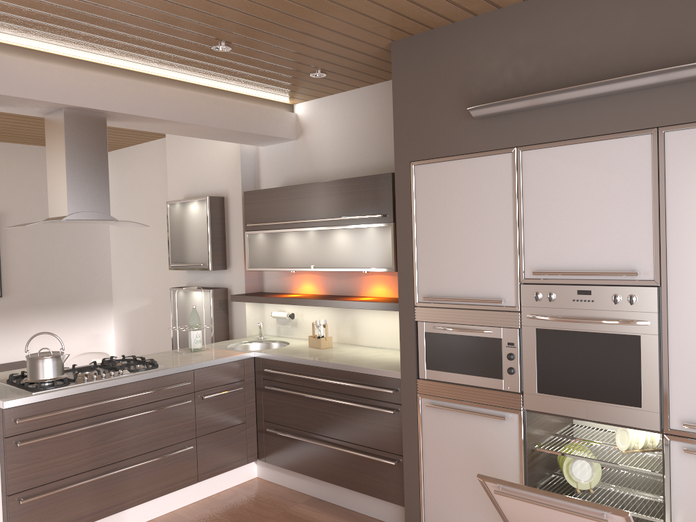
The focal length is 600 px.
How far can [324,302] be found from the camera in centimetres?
405

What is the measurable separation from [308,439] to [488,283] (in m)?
1.63

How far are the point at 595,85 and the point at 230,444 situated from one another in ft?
9.98

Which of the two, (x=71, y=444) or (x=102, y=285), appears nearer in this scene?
(x=71, y=444)

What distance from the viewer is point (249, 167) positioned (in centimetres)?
487

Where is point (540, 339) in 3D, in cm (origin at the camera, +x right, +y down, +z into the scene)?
(88, 36, 275)

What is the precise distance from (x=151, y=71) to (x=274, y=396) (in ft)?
7.21

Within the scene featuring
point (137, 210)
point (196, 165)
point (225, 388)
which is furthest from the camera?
point (137, 210)

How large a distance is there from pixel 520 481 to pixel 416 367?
0.75 m

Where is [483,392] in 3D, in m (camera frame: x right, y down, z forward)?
(0.67, 0.65, 2.96)

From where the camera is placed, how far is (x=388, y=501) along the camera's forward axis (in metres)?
3.43

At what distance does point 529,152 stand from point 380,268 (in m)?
1.27

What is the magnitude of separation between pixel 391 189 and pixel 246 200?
1356 millimetres

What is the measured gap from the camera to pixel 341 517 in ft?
11.8

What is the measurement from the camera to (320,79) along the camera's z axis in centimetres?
391

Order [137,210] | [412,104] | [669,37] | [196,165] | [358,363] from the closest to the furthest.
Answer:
[669,37] < [412,104] < [358,363] < [196,165] < [137,210]

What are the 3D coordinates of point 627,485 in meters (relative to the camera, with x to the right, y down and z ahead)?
(1.44, 1.16, 3.10)

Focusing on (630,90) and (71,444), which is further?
(71,444)

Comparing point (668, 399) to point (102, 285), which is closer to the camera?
point (668, 399)

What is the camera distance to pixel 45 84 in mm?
3187

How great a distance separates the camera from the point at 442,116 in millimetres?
3042

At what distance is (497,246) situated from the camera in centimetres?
288

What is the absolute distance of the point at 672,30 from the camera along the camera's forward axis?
2.35 m
